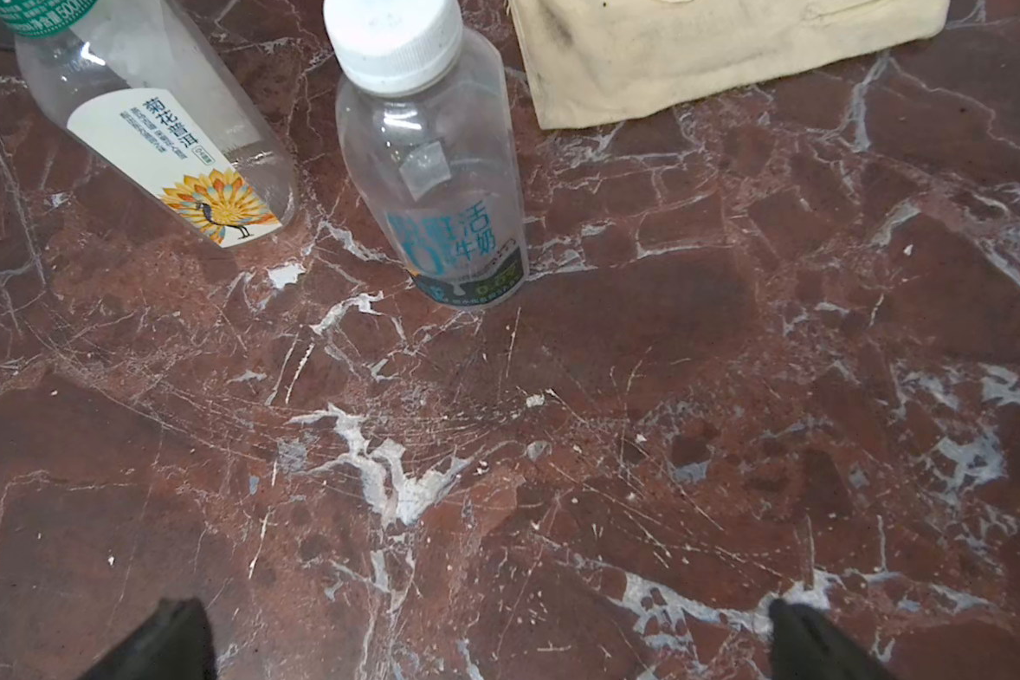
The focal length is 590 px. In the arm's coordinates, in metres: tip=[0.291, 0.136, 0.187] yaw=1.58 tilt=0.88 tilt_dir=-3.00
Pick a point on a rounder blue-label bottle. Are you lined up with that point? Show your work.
Rounder blue-label bottle: pixel (433, 148)
Going straight down, the gripper lands at: (548, 588)
Offset right in the image ≈ -0.026 m
Offset up in the image ≈ 0.128 m
Image right, in the arm's axes = (cos(yaw), sin(yaw)) = (cos(1.58), sin(1.58)) = (-0.009, 1.000)
Image up, in the arm's axes = (-sin(yaw), cos(yaw)) = (-1.000, -0.009)
Move = offset right × image right + offset up × image up = -0.026 × (-0.009, 1.000) + 0.128 × (-1.000, -0.009) = (-0.128, -0.027) m
New position = tip + move = (0.291, 0.136) + (-0.128, -0.027) = (0.163, 0.109) m
Length of the move = √((-0.128)² + (-0.027)²) = 0.131 m
Lined up (within 0.02 m)? 0.131 ≥ 0.02, so no
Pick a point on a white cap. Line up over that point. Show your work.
White cap: pixel (390, 13)
Going straight down, the gripper lands at: (548, 588)
Offset right in the image ≈ -0.031 m
Offset up in the image ≈ 0.145 m
Image right, in the arm's axes = (cos(yaw), sin(yaw)) = (cos(1.58), sin(1.58)) = (-0.009, 1.000)
Image up, in the arm's axes = (-sin(yaw), cos(yaw)) = (-1.000, -0.009)
Move = offset right × image right + offset up × image up = -0.031 × (-0.009, 1.000) + 0.145 × (-1.000, -0.009) = (-0.145, -0.032) m
New position = tip + move = (0.291, 0.136) + (-0.145, -0.032) = (0.146, 0.104) m
Length of the move = √((-0.145)² + (-0.032)²) = 0.148 m
Lined up to begin with (within 0.02 m)? 0.148 ≥ 0.02, so no
